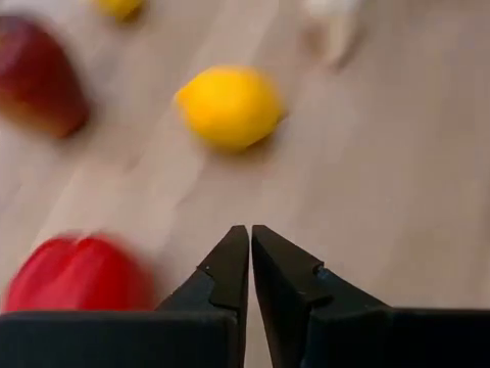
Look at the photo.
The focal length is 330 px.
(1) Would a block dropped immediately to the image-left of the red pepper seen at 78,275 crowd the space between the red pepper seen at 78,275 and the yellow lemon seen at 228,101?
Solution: No
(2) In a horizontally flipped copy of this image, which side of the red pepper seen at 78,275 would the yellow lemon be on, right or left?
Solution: Left
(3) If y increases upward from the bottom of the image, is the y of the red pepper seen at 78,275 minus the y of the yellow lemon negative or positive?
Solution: Negative
